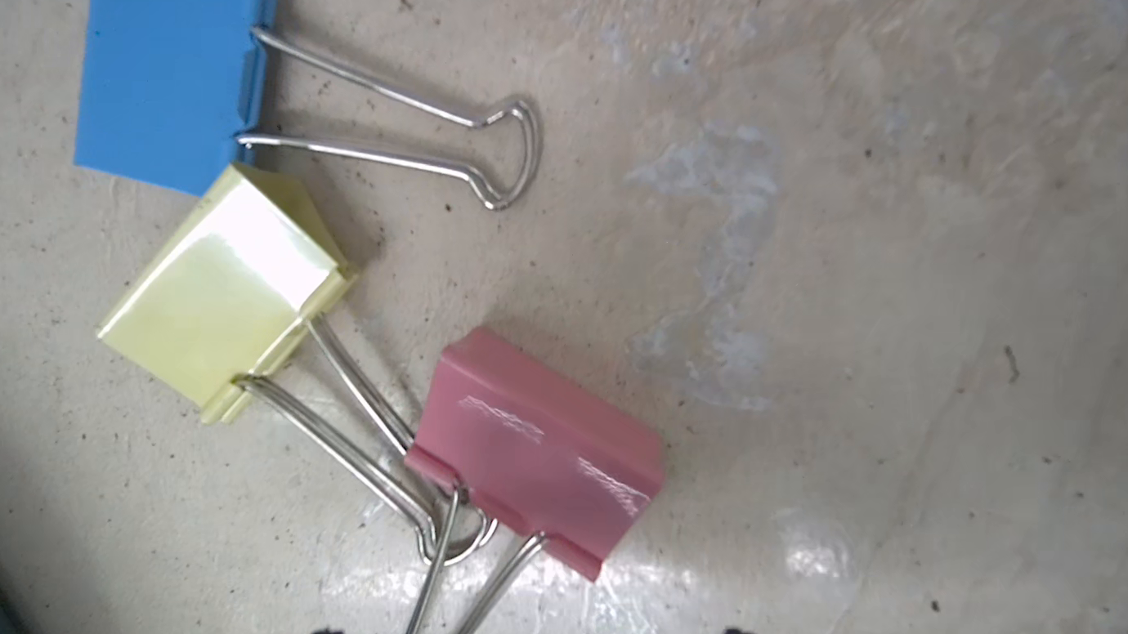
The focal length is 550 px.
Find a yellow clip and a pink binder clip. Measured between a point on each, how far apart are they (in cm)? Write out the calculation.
Yellow clip: pixel (249, 270), depth ≈ 12.3 cm
Pink binder clip: pixel (533, 451), depth ≈ 11.8 cm
Difference across the image ≈ 7.4 cm
Depth difference = 12.3 - 11.8 = 0.5 cm
Straight-line distance = √(difference across the image² + depth difference²) = √(7.4² + 0.5²) = 7.4 cm
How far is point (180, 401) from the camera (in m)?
0.150
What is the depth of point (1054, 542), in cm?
12.1
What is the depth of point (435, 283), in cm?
13.6
